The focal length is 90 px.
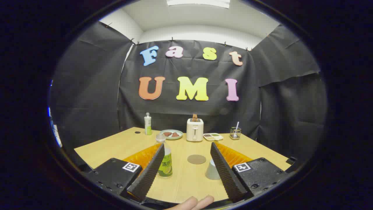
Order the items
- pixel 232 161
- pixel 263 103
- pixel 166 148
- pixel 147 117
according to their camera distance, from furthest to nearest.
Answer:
pixel 263 103 > pixel 147 117 > pixel 166 148 > pixel 232 161

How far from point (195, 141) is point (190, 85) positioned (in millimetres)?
622

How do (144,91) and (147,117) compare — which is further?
(144,91)

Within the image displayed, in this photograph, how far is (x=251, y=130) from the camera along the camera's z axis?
3.015 ft

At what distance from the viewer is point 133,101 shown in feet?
2.925

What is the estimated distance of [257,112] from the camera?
930mm

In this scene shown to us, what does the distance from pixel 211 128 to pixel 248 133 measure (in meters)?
0.474

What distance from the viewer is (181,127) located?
922 mm

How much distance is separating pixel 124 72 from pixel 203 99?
1005mm

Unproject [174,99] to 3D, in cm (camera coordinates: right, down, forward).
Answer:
(-15.2, -9.1, 94.0)

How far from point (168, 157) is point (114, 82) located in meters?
1.054

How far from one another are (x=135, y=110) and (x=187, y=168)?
85.5cm

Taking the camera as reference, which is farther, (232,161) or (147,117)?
(147,117)

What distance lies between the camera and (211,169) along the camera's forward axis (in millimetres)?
233

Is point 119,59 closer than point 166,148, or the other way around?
point 166,148

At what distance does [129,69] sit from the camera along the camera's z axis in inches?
34.82

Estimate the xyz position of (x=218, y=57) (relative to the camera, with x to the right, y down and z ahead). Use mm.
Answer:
(372, -723, 995)

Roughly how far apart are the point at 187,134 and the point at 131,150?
1.344 ft

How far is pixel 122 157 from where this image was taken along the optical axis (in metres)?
0.289

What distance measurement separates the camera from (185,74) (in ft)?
3.166

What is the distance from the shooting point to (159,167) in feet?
0.714

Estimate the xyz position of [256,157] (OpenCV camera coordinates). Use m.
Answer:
(0.336, 0.291, 0.304)

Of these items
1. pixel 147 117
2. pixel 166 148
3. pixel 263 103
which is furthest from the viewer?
pixel 263 103
